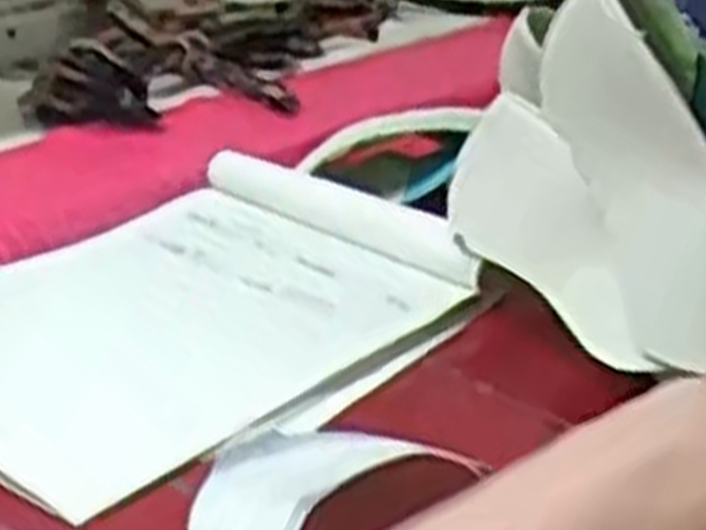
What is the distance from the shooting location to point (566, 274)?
0.68m

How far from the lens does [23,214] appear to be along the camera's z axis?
2.715ft

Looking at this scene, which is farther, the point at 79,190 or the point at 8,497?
the point at 79,190

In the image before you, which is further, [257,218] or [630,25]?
[257,218]

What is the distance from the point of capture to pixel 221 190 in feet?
2.80

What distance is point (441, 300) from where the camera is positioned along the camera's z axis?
0.74m

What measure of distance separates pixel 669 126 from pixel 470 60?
0.50m

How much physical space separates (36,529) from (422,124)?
1.308 ft

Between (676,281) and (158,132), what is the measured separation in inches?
17.28

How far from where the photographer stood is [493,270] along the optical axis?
716 millimetres

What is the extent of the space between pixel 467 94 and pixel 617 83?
0.40 metres

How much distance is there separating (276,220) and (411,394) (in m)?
0.16

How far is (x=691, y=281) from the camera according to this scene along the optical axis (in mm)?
609

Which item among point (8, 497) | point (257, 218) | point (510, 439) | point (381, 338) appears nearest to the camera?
point (8, 497)

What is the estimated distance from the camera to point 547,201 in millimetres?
696

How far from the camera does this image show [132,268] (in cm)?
76.6

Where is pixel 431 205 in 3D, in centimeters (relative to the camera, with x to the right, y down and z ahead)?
(4.4, -3.3, 80.5)

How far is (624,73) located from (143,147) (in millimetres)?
378

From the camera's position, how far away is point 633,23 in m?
0.63

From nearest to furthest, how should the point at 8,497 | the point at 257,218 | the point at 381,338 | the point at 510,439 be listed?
the point at 8,497 → the point at 510,439 → the point at 381,338 → the point at 257,218

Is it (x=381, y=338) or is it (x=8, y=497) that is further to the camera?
(x=381, y=338)

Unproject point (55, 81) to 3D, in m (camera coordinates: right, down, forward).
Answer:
(-0.188, -0.116, 0.973)

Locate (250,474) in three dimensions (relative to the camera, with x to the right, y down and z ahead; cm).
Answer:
(-4.1, 8.4, 58.4)
